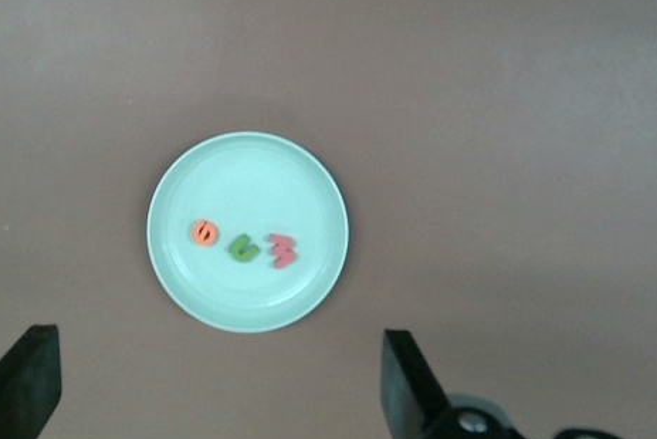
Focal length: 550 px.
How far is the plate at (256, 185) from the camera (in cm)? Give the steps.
Real size ≈ 19.8 cm
Opposite edges: (148, 232), (348, 232)
Size in the image = 348 − 148 = 200 px
Depth = focal length × real size / size in the image = 550 × 19.8 / 200 = 54.5 cm
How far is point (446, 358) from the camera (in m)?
0.555
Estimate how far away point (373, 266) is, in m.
0.557
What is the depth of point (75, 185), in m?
0.573
